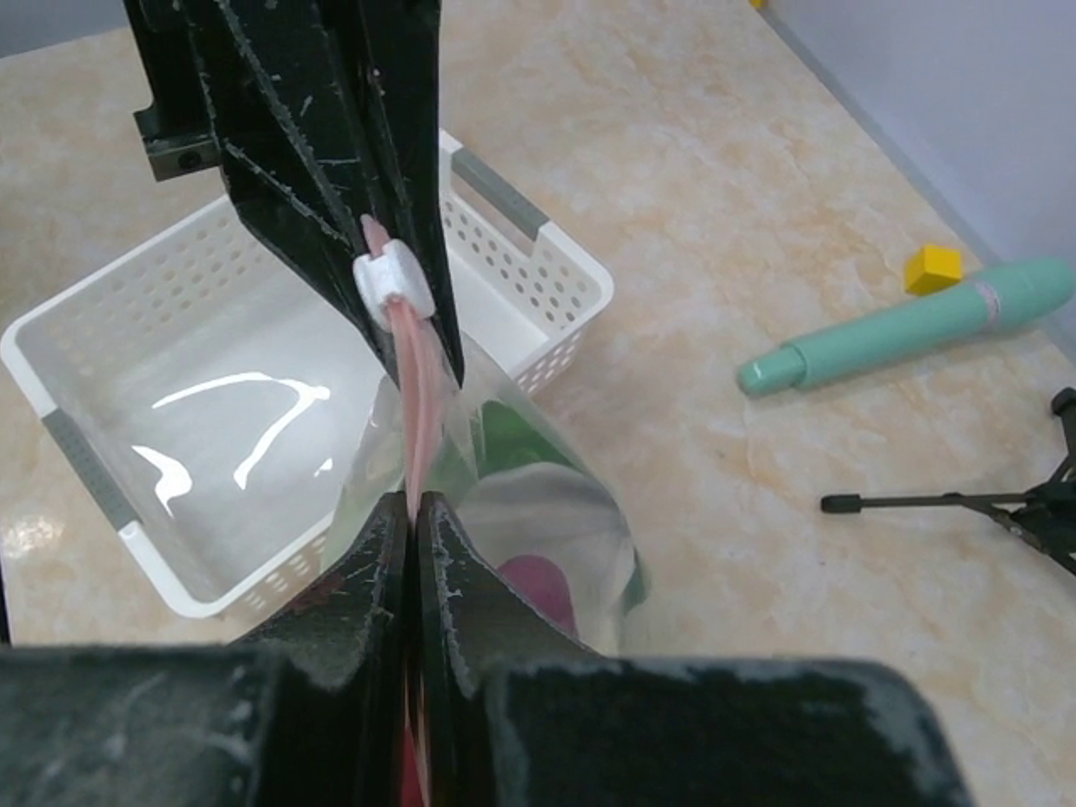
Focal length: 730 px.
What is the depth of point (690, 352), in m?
0.498
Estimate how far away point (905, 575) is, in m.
0.432
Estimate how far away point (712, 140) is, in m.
0.584
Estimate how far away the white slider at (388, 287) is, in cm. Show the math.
True span: about 1.3 cm
Edges: (364, 299), (422, 273)
Apparent span = sqrt((422 - 364)^2 + (299 - 273)^2) = 64 px
Depth = focal length * true span / apparent span = 730 * 1.3 / 64 = 14.8 cm
